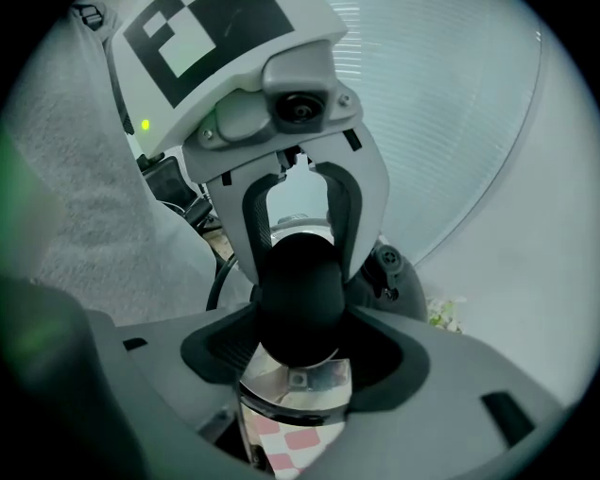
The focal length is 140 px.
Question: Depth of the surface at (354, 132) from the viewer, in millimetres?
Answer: Roughly 75 millimetres.

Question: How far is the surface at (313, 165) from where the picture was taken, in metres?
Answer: Roughly 0.089 metres.

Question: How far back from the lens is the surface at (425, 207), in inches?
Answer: Roughly 16.1 inches.

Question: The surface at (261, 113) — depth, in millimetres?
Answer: Roughly 59 millimetres.

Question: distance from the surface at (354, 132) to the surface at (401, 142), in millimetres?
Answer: Roughly 430 millimetres.

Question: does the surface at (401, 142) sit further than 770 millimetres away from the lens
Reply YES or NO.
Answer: NO.

